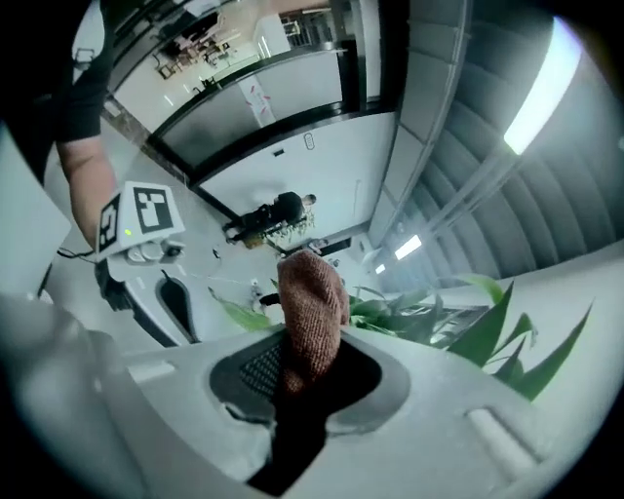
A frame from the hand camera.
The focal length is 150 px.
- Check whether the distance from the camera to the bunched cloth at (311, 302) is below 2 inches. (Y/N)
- N.
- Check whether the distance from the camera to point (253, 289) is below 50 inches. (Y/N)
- N.
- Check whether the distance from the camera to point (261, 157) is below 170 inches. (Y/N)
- Y.
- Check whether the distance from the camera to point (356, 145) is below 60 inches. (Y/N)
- N.
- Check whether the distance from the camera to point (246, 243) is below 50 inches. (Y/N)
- N.
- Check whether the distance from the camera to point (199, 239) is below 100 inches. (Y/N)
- Y.
